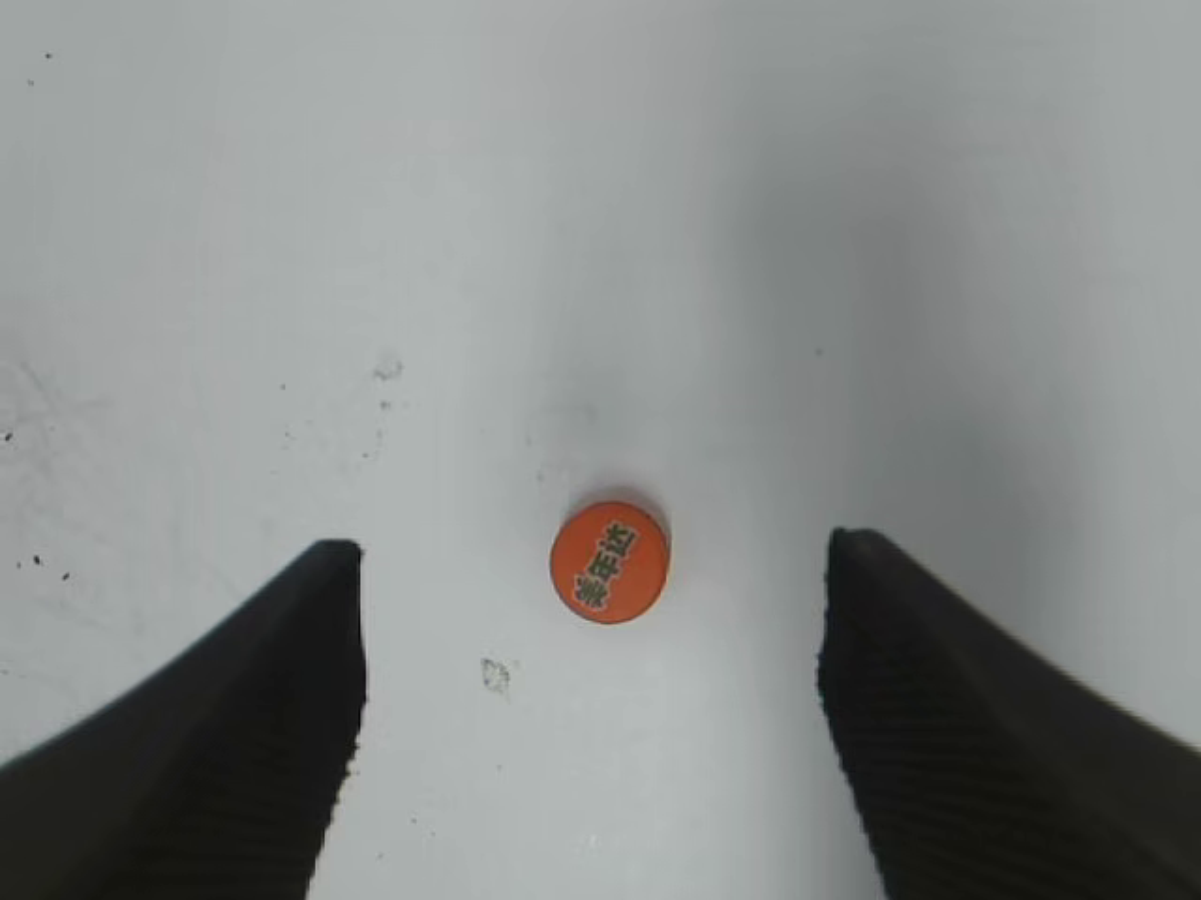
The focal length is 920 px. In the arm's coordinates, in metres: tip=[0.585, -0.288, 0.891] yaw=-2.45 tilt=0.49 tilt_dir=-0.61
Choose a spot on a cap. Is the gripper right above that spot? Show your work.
Cap: at (608, 559)
Spot straight below the gripper: (646, 540)
Error right in the picture ~ -0.010 m
Error up in the picture ~ -0.004 m
Picture right, in the arm's axes = (cos(yaw), sin(yaw)) = (cos(-2.45), sin(-2.45)) = (-0.770, -0.638)
Picture up, in the arm's axes = (-sin(yaw), cos(yaw)) = (0.638, -0.770)
Move = error right * picture right + error up * picture up = -0.010 * (-0.770, -0.638) + (-0.004) * (0.638, -0.770) = (0.005, 0.009) m
Goal = tip + move = (0.585, -0.288) + (0.005, 0.009) = (0.590, -0.279) m
Distance to move = sqrt(0.005**2 + 0.009**2) = 0.010 m
Lined up (within 0.02 m)? 0.010 < 0.02, so yes
